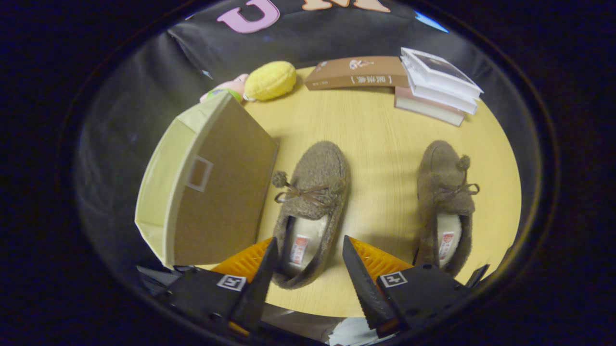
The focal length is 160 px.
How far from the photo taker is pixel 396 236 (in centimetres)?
19.9

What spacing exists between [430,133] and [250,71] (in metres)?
0.934

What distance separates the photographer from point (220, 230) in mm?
181

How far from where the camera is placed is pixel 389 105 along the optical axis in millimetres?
294

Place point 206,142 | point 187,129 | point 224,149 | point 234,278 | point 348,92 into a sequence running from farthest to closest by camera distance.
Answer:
point 348,92, point 187,129, point 224,149, point 206,142, point 234,278

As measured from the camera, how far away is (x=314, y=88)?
0.376 metres

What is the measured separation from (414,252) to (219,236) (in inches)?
11.31

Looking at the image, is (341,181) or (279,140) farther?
(279,140)

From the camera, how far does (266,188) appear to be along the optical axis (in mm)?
294

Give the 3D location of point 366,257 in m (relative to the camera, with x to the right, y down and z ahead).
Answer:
(0.040, 0.068, 0.100)

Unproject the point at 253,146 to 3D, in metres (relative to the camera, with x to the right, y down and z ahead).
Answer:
(-0.100, -0.064, 0.252)

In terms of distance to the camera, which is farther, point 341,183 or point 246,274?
point 341,183

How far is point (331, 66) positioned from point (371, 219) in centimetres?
48.7

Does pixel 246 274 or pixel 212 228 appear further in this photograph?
pixel 212 228

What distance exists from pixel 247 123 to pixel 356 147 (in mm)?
196

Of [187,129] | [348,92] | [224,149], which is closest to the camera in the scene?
[224,149]

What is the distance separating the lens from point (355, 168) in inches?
10.25

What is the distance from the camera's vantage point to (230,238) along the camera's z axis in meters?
0.200

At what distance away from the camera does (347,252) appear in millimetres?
125

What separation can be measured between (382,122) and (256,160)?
10.22 inches

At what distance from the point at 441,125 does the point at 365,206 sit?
271 mm

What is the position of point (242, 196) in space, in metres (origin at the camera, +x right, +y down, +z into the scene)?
(-0.111, 0.031, 0.232)

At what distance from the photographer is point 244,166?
23.3 cm
